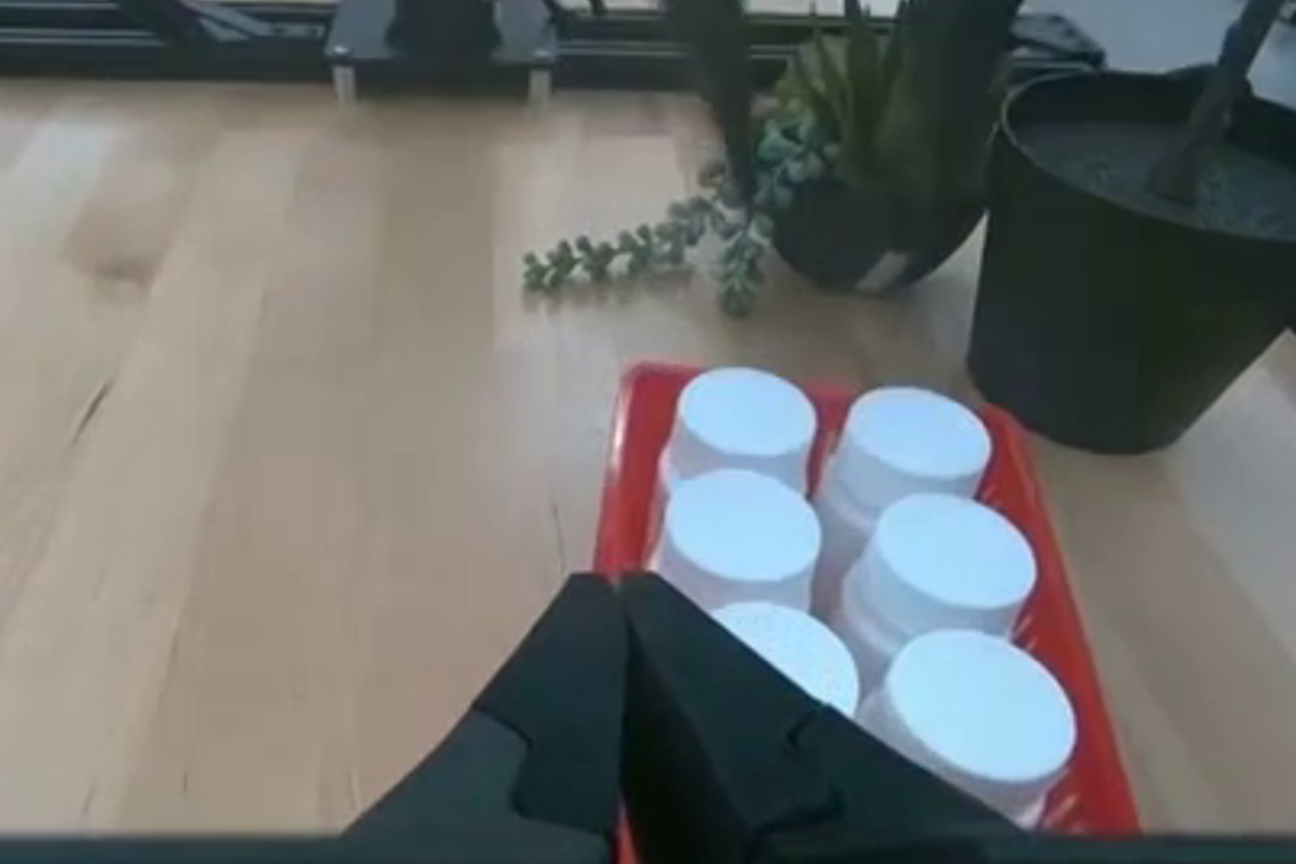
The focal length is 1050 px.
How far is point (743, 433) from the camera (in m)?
0.266
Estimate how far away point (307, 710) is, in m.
0.284
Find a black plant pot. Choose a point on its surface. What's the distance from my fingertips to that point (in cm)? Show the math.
Where the fingertips would meet: pixel (618, 644), depth ≈ 10.9 cm
Black plant pot: pixel (1181, 259), depth ≈ 31.0 cm
Forward = object depth − fingertip depth = 31.0 − 10.9 = 20.1 cm
Right of the fingertips ≈ 18.8 cm
Down from the fingertips ≈ -8.0 cm
Distance = √(forward² + right² + down²) = √(20.1² + 18.8² + (-8.0)²) = 28.7 cm
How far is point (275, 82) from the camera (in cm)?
58.5
